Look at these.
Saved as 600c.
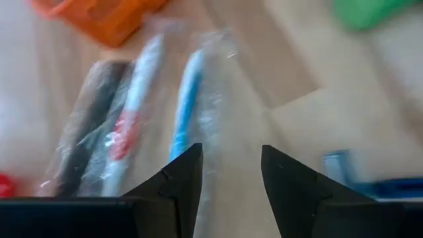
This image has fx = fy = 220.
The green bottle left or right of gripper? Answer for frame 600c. right
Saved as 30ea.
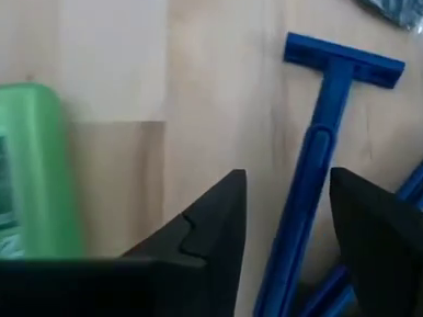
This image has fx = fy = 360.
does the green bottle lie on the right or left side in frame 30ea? left
